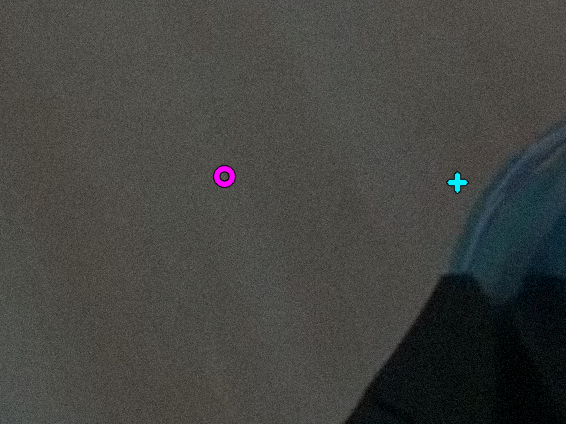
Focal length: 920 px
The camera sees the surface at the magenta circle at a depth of 205 mm.
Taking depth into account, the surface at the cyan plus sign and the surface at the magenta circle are 51 mm apart.
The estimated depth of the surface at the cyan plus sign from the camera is 192 mm.
